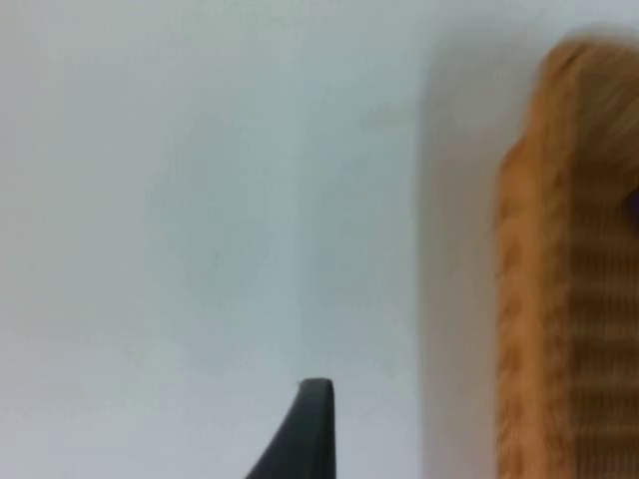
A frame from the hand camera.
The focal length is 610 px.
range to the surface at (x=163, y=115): 0.28 m
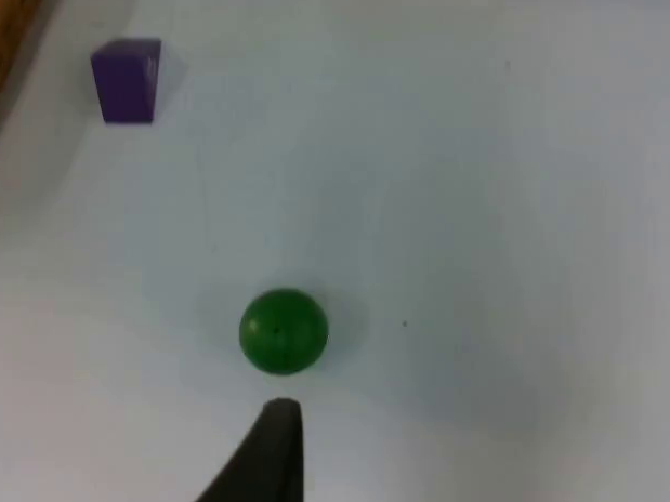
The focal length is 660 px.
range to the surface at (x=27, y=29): 0.42 m
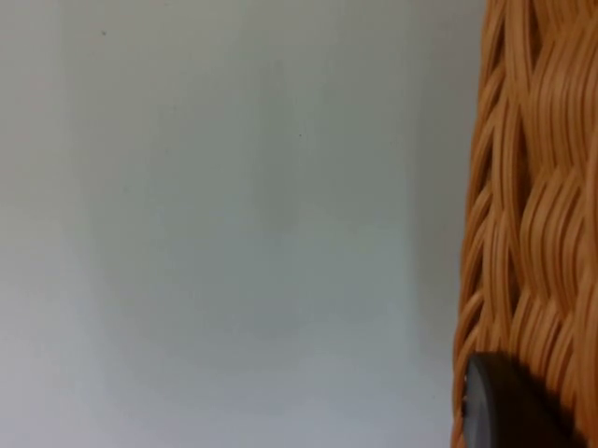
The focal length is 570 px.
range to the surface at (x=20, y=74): 0.22 m
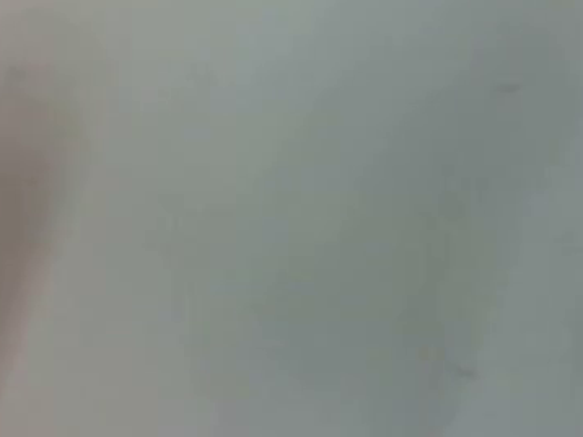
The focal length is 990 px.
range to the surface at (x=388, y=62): 0.38 m
